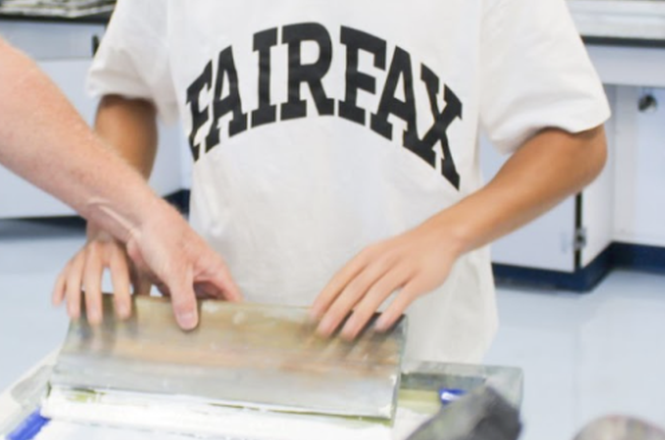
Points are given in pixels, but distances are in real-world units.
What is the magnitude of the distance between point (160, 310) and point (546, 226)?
272 centimetres

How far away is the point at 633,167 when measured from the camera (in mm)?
4011

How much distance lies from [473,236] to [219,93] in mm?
305

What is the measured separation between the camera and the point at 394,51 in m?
1.26

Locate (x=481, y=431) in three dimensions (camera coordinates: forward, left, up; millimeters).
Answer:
(392, -45, -63)

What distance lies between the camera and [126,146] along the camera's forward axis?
145cm

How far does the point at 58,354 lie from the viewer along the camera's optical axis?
1166mm

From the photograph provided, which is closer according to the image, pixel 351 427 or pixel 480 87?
pixel 351 427

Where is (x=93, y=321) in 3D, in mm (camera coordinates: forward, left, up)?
(1169, 222, -94)

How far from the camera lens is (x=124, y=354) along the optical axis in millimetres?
1149

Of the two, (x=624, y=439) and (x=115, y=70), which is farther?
(x=115, y=70)

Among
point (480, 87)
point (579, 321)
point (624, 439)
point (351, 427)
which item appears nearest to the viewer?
point (624, 439)

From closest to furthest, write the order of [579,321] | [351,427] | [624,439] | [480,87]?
[624,439] → [351,427] → [480,87] → [579,321]

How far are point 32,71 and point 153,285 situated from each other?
0.27 meters

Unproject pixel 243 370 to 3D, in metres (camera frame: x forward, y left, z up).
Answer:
(1.12, 0.08, -0.13)

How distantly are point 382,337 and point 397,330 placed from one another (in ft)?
0.06

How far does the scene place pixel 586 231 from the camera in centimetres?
378

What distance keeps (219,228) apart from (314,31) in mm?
240

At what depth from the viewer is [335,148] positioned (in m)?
1.29

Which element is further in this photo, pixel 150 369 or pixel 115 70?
pixel 115 70

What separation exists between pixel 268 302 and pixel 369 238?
0.13 m

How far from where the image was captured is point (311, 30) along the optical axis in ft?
4.17

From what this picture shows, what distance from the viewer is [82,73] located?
170 inches
